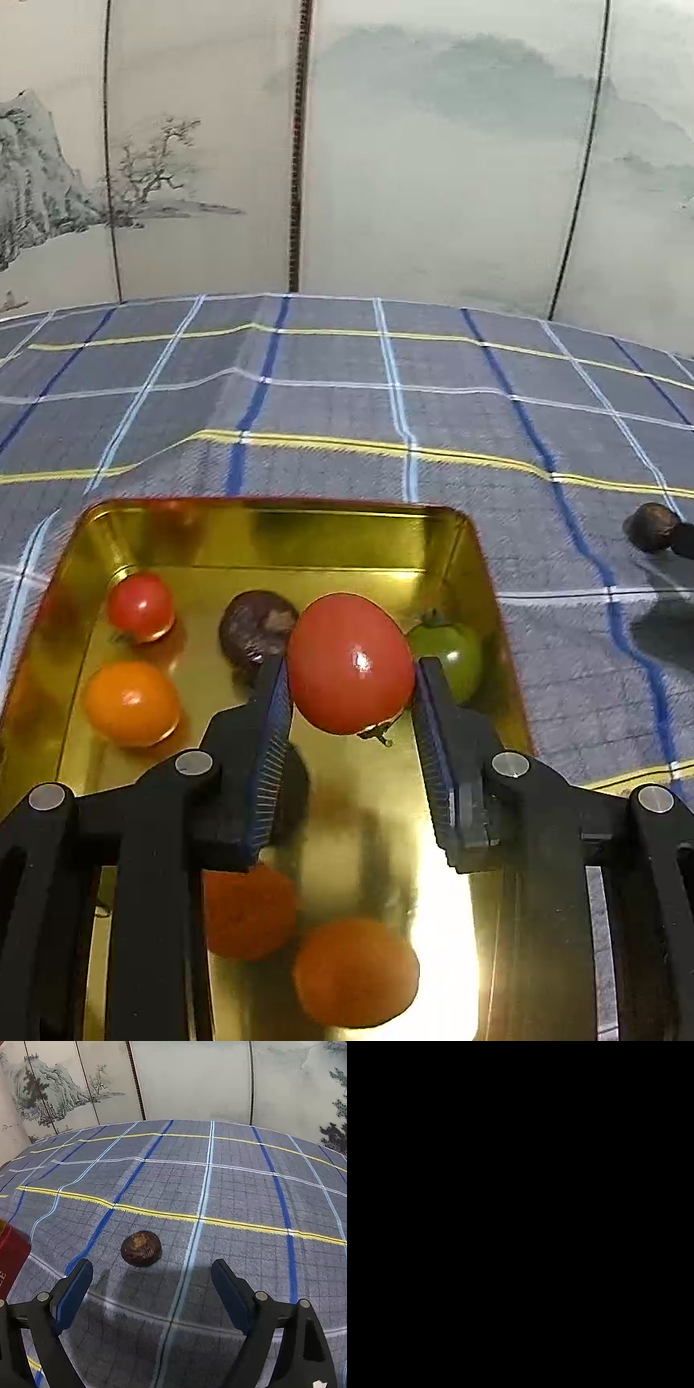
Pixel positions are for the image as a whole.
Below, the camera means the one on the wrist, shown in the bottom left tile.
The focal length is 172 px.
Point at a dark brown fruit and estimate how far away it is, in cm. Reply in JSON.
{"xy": [140, 1248], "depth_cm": 14.4}
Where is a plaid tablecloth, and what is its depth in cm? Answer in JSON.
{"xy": [236, 1189], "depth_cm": 19.9}
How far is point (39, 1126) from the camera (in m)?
1.198
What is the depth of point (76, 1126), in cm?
112.4
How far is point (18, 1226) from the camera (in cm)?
22.0
